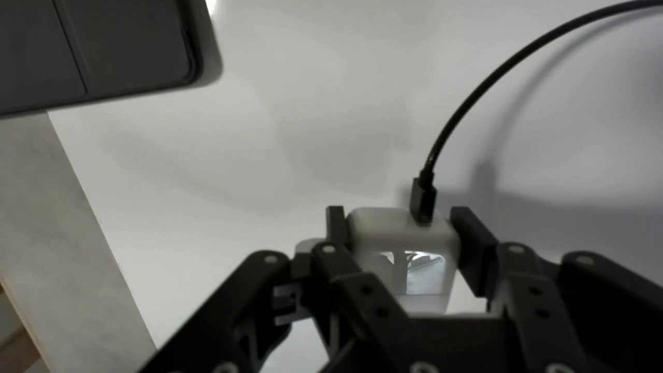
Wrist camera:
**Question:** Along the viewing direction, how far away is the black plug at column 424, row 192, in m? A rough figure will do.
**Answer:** Around 0.15 meters.

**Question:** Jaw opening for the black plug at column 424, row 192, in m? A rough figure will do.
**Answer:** Somewhere near 0.01 meters.

